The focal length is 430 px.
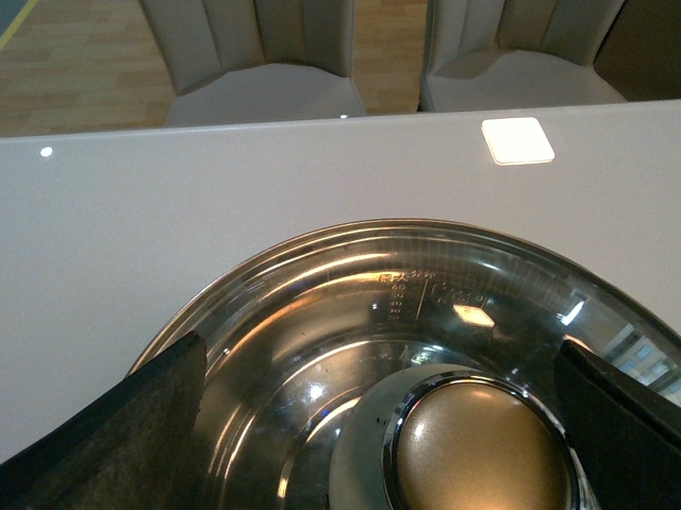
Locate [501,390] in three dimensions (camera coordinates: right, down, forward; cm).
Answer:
(3.8, 3.1, 10.0)

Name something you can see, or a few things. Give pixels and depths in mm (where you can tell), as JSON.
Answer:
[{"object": "wooden plank floor", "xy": [75, 64]}, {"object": "round golden-metal knob", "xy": [484, 447], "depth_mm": 92}]

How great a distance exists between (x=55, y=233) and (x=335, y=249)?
0.346 meters

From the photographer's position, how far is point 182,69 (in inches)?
39.79

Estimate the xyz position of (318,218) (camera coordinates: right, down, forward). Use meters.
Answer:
(-0.020, -0.041, 0.410)

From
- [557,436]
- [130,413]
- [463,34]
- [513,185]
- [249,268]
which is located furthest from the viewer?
[463,34]

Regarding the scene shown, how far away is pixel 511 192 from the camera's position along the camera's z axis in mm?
427

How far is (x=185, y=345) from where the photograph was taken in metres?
0.091

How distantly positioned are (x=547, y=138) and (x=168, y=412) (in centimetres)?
50.2

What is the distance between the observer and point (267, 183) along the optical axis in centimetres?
44.0

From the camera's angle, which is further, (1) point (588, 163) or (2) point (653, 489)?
(1) point (588, 163)

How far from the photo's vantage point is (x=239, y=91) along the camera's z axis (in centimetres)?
103.8

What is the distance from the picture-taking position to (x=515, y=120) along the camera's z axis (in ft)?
1.613

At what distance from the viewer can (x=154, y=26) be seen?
930 millimetres

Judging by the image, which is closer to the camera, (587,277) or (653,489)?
(653,489)

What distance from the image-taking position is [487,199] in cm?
42.3

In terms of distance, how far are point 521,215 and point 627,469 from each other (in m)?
0.365
